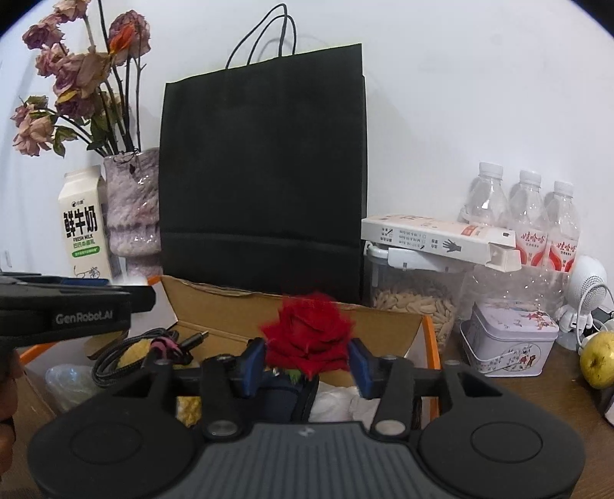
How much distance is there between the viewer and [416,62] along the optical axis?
0.277 metres

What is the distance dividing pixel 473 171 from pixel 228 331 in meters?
0.377

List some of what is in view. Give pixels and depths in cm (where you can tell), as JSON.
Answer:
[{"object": "box", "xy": [238, 311], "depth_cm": 31.8}, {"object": "tin", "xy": [507, 346], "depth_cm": 24.0}, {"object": "seed jar", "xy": [415, 303], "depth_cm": 28.5}, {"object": "red rose", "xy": [309, 332], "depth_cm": 13.7}, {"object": "yellow fruit", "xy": [599, 359]}]

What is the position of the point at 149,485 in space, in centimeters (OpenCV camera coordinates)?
(-2.8, 3.7, 3.4)

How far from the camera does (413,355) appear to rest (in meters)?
0.248

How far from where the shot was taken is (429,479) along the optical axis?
0.039 meters

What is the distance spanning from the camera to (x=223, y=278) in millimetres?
325

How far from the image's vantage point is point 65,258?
60.5cm

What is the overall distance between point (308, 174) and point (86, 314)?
22.1 cm

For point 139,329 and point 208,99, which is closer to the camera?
point 208,99

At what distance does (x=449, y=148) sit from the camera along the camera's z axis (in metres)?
0.311

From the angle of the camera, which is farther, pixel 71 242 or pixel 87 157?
pixel 87 157

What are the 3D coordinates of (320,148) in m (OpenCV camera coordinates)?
(0.012, -0.118, 0.245)

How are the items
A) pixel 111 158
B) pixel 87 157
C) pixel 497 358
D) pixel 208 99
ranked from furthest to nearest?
pixel 87 157, pixel 111 158, pixel 208 99, pixel 497 358

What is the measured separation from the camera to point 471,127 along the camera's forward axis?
0.953ft

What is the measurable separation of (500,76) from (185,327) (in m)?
0.555

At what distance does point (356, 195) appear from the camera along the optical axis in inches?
9.78

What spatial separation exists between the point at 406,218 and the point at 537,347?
0.213 meters
